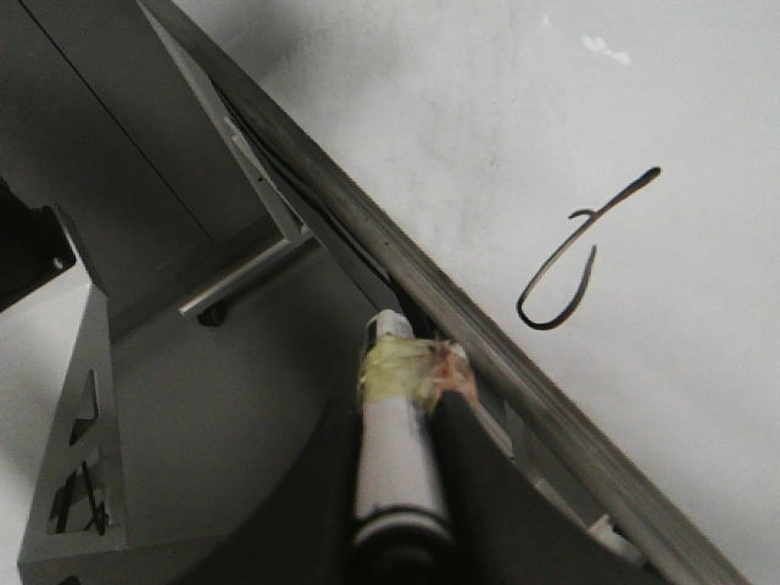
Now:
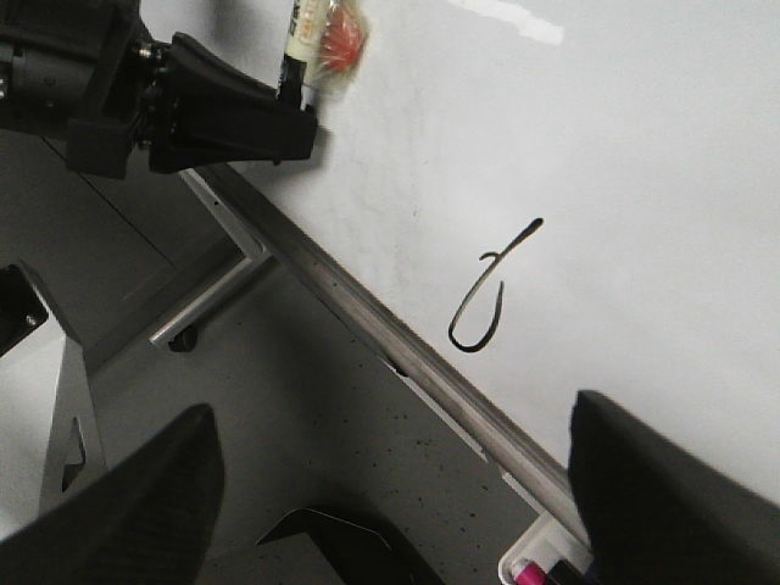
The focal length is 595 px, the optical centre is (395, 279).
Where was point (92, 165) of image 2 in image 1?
moved
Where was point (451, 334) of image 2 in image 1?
[520, 308]
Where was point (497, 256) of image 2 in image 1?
[593, 214]
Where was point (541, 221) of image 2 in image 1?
[658, 170]
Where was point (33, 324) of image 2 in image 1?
[60, 268]
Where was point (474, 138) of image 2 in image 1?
[580, 69]
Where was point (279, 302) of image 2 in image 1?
[312, 288]
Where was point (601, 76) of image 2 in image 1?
out of view
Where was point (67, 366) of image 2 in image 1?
[90, 315]
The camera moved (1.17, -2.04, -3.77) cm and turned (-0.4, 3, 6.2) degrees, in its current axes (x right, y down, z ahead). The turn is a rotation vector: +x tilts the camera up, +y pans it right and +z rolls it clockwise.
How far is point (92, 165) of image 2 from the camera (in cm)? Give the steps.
In image 1: it moved, so can't triangulate
Depth by eye ~ 22.6 cm
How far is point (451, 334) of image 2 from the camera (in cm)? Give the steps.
In image 1: (520, 308)
Lens distortion: small
With the camera's turn undone = (520, 308) rotated by (0.4, -3, -6.2) degrees = (490, 292)
Shift in y = 292 - 334 = -42 px
Pixels from centre = 292 - 279 = 13 px
Depth = (focal length * move down - pixels from centre * move ahead) / shift = (595 * (-2.04) - 13 * (-3.77)) / (-42) = (-1213.8 - (-49.01)) / (-42) = -1164.79 / (-42) = 27.7 cm
